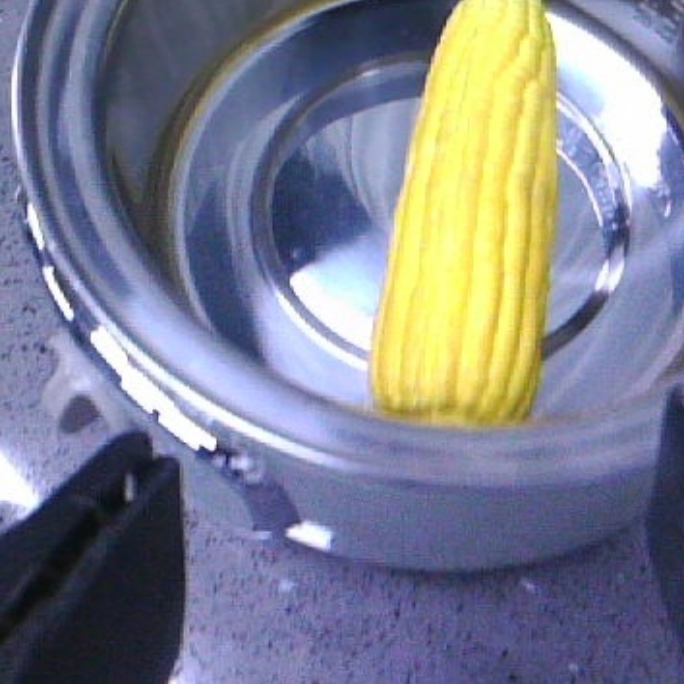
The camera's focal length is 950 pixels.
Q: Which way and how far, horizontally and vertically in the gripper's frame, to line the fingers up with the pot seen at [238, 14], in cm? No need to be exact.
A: left 6 centimeters and up 3 centimeters
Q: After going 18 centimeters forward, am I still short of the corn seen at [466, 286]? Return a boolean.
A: false
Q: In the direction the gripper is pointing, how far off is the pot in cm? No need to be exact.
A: 23 centimeters
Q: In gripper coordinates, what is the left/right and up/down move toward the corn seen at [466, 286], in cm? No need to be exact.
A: right 2 centimeters and down 4 centimeters
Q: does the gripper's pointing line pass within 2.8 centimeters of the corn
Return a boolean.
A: false
